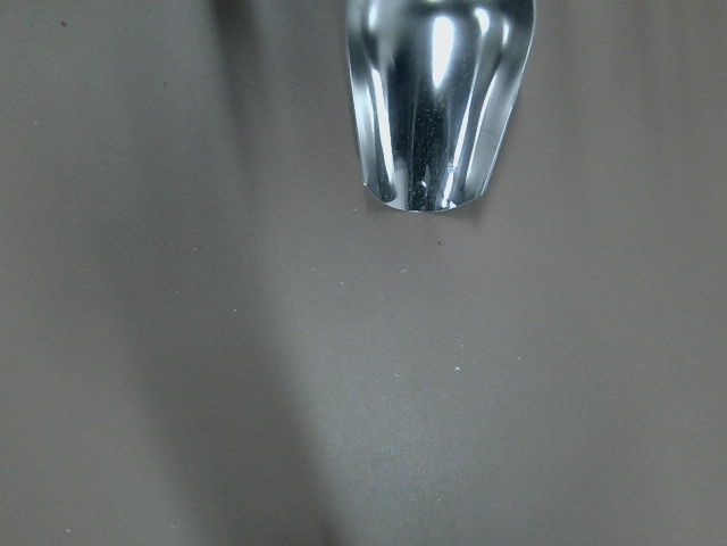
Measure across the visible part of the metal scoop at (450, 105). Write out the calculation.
Physical span ≈ 9.0 cm
Endpoints: (352, 105), (515, 105)
Span in the image = 515 - 352 = 163 px
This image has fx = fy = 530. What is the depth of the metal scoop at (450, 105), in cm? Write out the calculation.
Distance from the camera = focal length * physical span / span in the image = 530 * 9.0 / 163 = 29.3 cm
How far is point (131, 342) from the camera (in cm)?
32.1
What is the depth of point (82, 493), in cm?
33.0
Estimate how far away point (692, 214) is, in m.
0.32
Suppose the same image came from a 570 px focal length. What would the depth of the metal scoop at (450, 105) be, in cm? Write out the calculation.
Distance from the camera = focal length * physical span / span in the image = 570 * 9.0 / 163 = 31.5 cm
